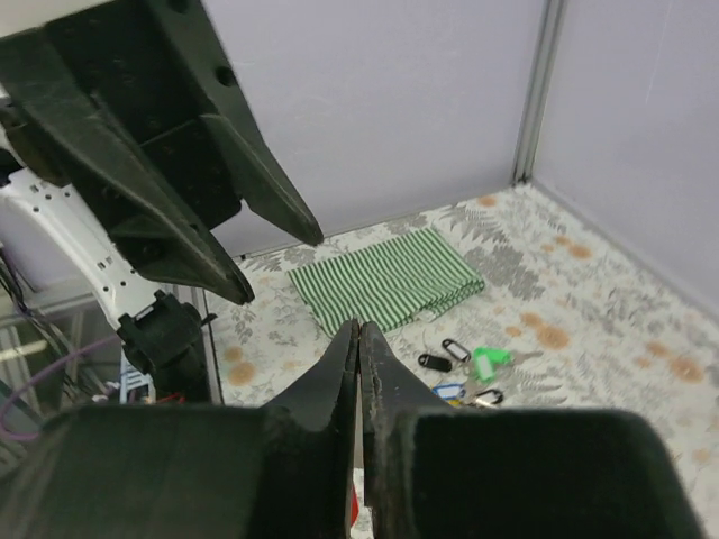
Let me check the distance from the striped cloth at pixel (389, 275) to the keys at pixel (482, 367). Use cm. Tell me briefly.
Close to 22.7 cm.

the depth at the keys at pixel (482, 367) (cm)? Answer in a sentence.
It's about 58.9 cm away.

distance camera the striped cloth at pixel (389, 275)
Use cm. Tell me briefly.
About 74.1 cm.

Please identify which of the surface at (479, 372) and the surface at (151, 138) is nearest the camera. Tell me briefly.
The surface at (151, 138), it seems.

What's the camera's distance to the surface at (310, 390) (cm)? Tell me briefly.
Around 8.7 cm.

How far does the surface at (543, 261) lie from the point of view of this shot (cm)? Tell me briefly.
76.4 cm from the camera.

